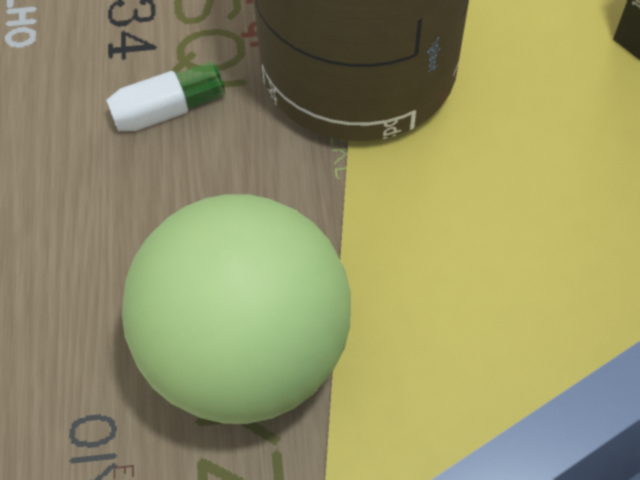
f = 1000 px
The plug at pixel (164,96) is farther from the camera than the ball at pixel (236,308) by four inches.
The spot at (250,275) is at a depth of ten inches.
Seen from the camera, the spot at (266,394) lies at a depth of eleven inches.
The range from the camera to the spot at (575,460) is seven inches.
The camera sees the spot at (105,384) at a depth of thirteen inches.
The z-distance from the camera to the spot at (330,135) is fourteen inches.
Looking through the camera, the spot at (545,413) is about seven inches away.
